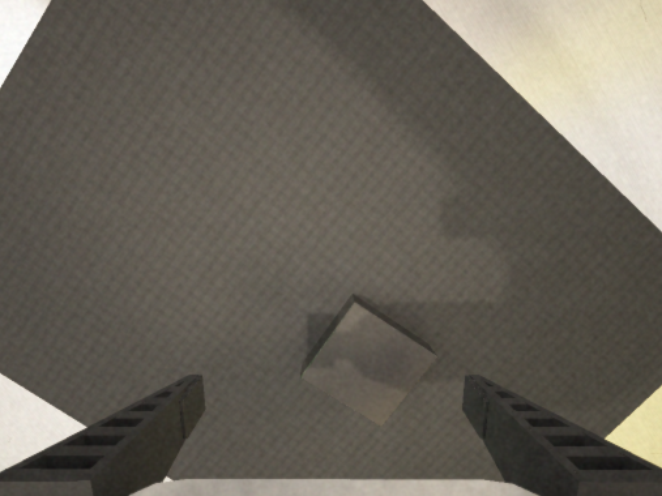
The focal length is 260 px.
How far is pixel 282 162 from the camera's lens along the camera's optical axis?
0.187 metres

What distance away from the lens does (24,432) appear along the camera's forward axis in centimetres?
21.8

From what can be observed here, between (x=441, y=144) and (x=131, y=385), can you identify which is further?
(x=131, y=385)

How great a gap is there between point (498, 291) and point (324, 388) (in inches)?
5.94

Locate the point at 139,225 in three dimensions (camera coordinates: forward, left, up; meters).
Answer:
(0.193, 0.140, 0.017)

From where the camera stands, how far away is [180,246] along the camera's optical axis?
19.5 cm

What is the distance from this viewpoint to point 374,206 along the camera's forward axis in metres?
0.193

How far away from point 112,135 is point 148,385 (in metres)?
0.191

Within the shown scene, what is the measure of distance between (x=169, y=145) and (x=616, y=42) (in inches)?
12.36

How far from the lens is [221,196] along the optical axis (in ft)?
0.624

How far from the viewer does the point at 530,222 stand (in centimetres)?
19.6

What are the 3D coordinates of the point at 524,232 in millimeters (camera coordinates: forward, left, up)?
(197, -144, 11)

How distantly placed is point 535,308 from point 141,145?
1.037ft

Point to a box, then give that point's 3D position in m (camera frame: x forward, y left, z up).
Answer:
(367, 360), at (0.189, -0.026, -0.081)

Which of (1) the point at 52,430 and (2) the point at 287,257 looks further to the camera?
(1) the point at 52,430

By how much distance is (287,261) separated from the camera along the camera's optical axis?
19.8cm

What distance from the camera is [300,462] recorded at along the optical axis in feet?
0.738
